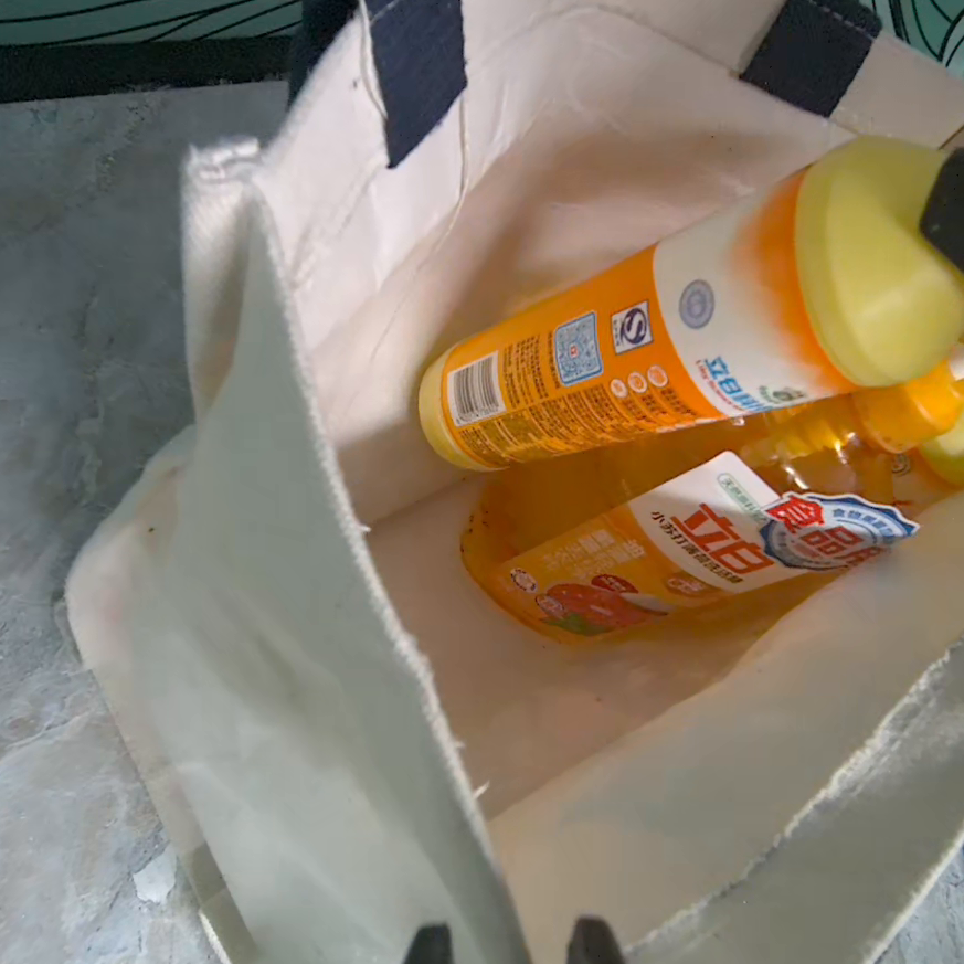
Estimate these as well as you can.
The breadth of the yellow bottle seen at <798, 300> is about 0.05 metres.
